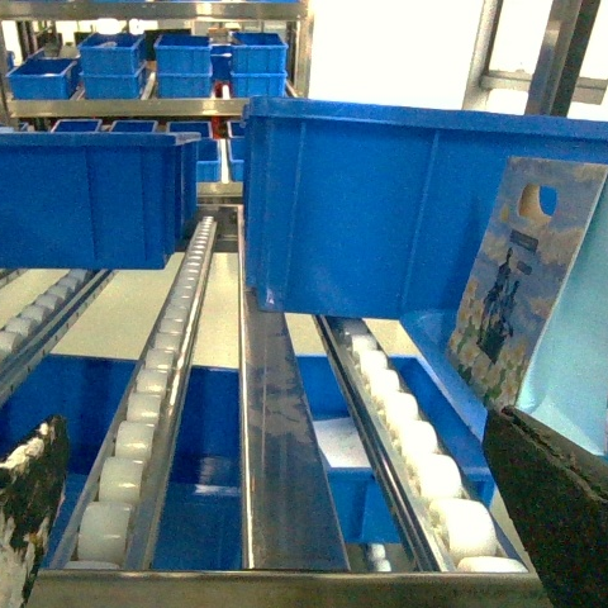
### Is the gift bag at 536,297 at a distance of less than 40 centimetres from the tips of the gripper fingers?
Yep

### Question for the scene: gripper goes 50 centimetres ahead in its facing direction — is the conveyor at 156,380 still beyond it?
Nope

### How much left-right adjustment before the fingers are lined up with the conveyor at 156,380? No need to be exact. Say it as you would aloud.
Seven centimetres left

